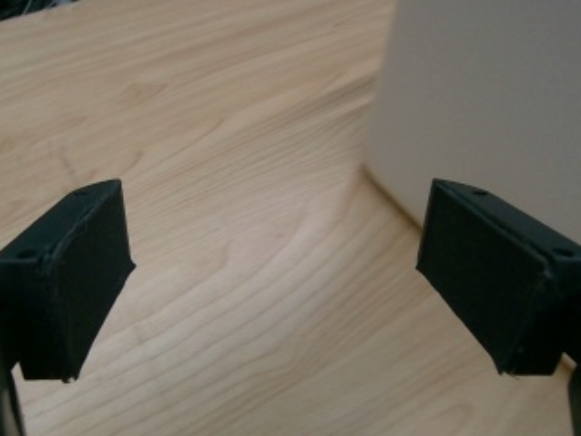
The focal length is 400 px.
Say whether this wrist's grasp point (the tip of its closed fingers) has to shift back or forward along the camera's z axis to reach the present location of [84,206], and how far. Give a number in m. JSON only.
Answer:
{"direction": "back", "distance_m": 0.026}

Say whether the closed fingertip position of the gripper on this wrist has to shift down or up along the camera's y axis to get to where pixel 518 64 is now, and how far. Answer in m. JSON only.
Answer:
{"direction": "up", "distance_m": 0.052}

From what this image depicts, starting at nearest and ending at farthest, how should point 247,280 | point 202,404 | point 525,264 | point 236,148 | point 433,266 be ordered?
1. point 525,264
2. point 433,266
3. point 202,404
4. point 247,280
5. point 236,148

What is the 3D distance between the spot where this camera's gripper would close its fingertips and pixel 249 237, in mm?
125

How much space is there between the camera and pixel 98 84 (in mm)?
303

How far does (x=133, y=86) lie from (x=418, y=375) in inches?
11.09

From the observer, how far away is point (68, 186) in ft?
0.790

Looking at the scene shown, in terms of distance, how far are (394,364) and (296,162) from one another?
0.138 metres

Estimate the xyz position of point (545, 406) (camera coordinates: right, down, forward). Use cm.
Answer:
(11.4, 8.5, 18.8)

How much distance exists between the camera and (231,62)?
0.330 meters

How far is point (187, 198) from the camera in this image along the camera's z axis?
244 mm

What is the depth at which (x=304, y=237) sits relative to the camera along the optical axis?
233 mm

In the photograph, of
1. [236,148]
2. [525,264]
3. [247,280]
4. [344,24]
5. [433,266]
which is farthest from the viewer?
[344,24]

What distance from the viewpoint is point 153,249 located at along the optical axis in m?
0.220

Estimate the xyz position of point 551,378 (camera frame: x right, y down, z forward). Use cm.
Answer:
(12.1, 7.5, 19.6)

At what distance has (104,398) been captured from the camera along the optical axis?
0.565 ft

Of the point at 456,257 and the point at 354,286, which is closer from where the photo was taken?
the point at 456,257

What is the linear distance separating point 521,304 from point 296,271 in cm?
14.7

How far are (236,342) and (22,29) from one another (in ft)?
1.186

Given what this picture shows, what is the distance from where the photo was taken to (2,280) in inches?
2.52

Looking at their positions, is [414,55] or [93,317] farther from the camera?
[414,55]

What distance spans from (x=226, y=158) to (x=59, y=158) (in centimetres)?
11.4

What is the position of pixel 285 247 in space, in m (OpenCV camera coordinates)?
(-0.003, 0.017, 0.228)

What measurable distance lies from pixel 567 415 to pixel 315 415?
0.367ft

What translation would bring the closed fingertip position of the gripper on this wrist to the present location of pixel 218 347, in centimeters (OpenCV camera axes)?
(-3.0, 6.8, 8.3)

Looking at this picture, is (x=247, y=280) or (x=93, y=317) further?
(x=247, y=280)

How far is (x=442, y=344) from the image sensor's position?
0.662 feet
